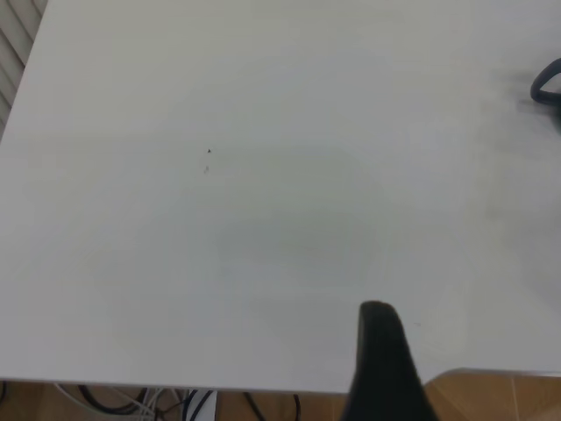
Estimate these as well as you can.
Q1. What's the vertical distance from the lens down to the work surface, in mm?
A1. 479

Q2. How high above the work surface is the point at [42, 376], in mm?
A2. 0

